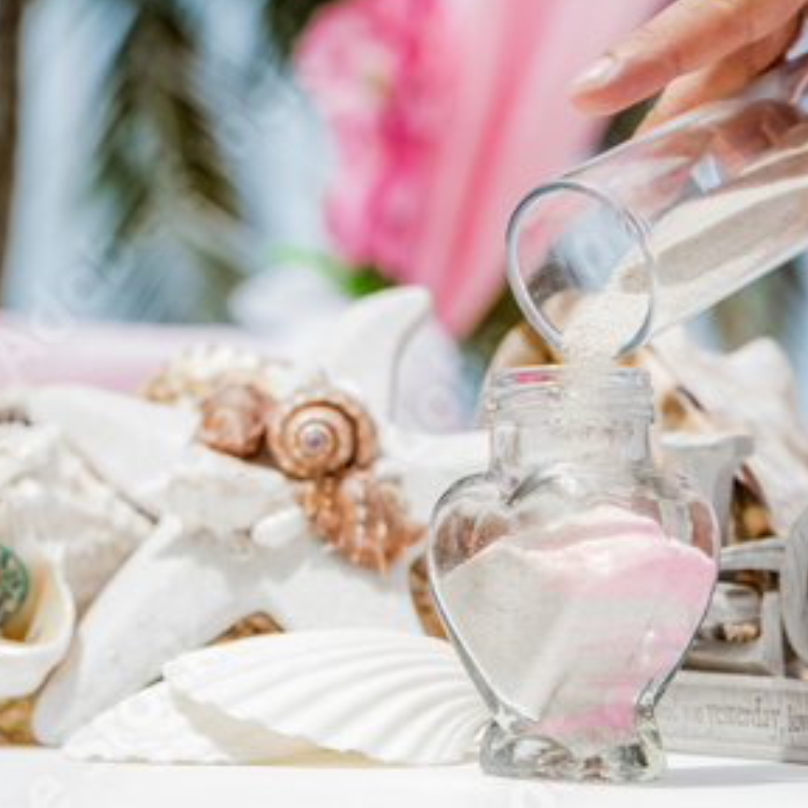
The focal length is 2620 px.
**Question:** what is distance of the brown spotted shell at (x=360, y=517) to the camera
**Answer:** 75.2 centimeters

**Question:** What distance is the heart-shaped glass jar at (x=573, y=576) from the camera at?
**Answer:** 62.9 centimeters

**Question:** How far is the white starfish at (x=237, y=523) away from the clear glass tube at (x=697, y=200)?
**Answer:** 17.5 centimeters

